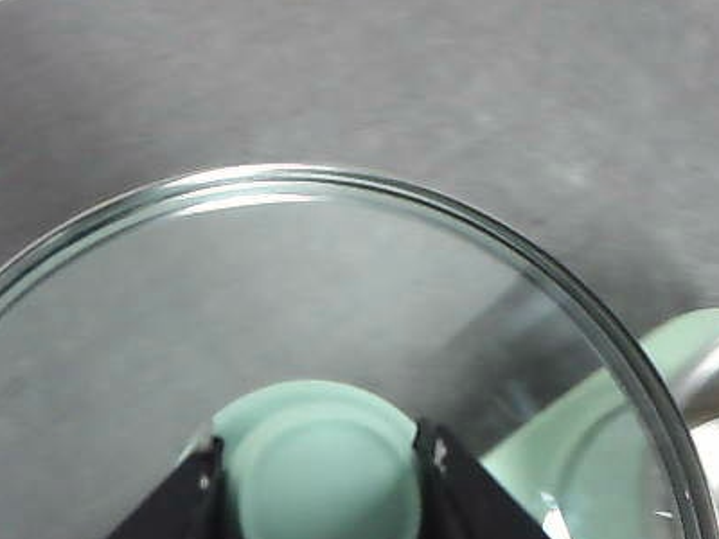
Input: Along the viewing direction, how far away is the spot at pixel 658,286, in cm? Roughly is fine. Return JSON.
Output: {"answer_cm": 45}
Input: depth of the spot at pixel 380,446
Give it in cm. Roughly is fine. Return JSON.
Output: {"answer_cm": 11}
Input: Which of these two is further from the camera: the spot at pixel 435,81, the spot at pixel 200,414? Return JSON.
Output: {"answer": "spot at pixel 435,81"}
Input: From where the camera sits, does the spot at pixel 441,462 lie nearer than the spot at pixel 459,40? Return JSON.
Output: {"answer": true}
Input: Is the spot at pixel 130,83 at less than 100 centimeters from the camera? Return JSON.
Output: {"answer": true}
